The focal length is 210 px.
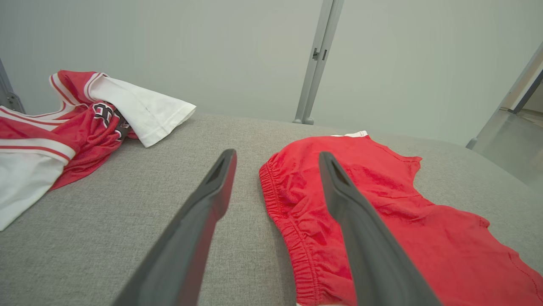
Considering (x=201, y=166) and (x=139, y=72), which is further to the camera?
(x=139, y=72)

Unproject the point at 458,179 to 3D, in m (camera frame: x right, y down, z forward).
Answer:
(0.349, 0.063, 0.373)

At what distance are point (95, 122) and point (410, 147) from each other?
0.570 metres

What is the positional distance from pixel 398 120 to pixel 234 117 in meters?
0.762

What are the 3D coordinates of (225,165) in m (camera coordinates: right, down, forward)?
(-0.019, 0.009, 0.088)

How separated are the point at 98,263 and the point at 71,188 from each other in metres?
0.104

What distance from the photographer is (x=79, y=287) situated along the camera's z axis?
0.493 ft

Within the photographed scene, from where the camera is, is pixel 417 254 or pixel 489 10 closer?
pixel 417 254

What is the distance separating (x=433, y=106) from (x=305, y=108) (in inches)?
22.43

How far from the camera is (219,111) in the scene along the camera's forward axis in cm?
73.3

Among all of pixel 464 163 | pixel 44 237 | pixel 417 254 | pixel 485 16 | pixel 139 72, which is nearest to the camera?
pixel 44 237

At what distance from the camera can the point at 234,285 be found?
0.173m

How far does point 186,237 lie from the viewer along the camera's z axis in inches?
2.39

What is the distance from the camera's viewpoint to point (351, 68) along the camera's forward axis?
0.729 metres

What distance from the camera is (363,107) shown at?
82.1 cm

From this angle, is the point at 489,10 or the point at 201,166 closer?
the point at 201,166

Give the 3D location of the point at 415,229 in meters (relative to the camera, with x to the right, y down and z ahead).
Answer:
(0.176, 0.102, 0.246)

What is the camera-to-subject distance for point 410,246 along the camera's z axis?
0.225 m

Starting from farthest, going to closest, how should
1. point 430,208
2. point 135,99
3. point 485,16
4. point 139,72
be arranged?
point 485,16
point 139,72
point 135,99
point 430,208

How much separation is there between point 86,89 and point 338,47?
0.679m

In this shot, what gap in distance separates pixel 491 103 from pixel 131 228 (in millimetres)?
1361

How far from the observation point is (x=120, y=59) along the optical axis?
60.4 centimetres

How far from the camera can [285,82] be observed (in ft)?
2.329
